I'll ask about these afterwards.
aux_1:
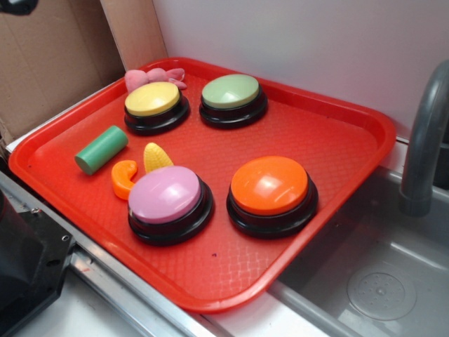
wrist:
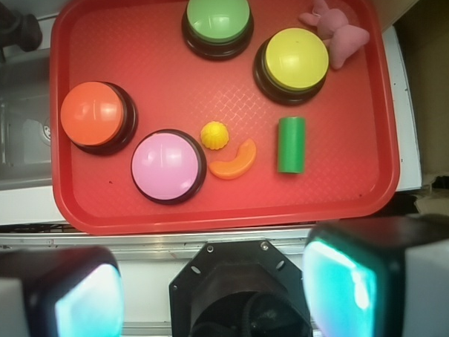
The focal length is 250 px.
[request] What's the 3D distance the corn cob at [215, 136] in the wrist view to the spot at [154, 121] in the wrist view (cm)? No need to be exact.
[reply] Between the corn cob at [215, 136] in the wrist view and the spot at [154, 121] in the wrist view, the distance is 8 cm.
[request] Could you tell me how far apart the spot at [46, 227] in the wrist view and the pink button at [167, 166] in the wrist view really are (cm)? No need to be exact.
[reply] The spot at [46, 227] in the wrist view and the pink button at [167, 166] in the wrist view sit about 17 cm from each other.
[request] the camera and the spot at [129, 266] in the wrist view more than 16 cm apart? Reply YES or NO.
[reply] YES
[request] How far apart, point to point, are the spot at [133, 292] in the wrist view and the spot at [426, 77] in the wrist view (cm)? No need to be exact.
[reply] Measured point to point, the spot at [133, 292] in the wrist view and the spot at [426, 77] in the wrist view are 45 cm apart.
